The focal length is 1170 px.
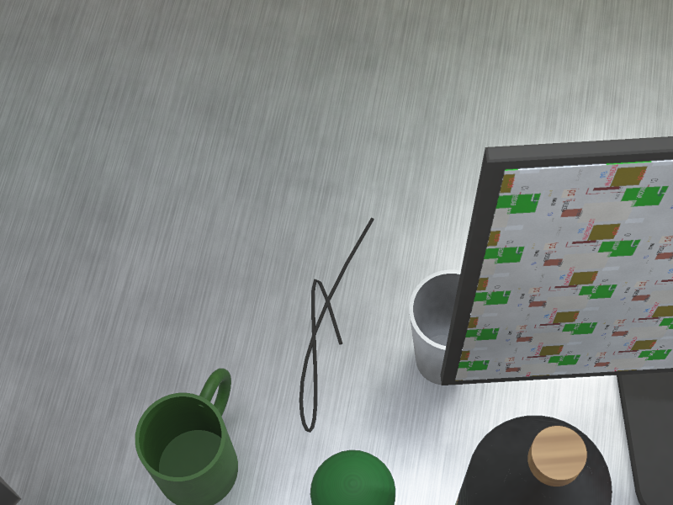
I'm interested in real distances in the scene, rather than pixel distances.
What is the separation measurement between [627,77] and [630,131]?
5.9 centimetres

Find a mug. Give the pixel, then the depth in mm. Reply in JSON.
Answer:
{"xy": [189, 444], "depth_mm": 958}

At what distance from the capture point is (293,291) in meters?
1.016

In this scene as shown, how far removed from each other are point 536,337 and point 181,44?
1.741 ft

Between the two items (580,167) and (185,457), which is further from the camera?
(185,457)

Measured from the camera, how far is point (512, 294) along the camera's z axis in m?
0.678

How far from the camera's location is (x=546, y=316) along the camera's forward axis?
716 mm

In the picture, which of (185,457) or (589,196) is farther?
(185,457)

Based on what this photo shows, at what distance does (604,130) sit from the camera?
107.5 cm

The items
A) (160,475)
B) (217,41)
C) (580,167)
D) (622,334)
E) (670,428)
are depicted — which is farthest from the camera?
(217,41)

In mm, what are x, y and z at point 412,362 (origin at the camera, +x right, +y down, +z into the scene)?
(64, 93, 987)

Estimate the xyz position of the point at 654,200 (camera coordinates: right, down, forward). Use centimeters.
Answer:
(15.7, -2.5, 57.5)

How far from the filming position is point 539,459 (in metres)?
0.637

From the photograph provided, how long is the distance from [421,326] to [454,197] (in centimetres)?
15.0

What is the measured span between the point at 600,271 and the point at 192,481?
0.360m

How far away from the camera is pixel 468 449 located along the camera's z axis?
3.136 feet

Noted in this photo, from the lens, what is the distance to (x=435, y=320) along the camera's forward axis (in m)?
0.964

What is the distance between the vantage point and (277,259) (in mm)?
1029
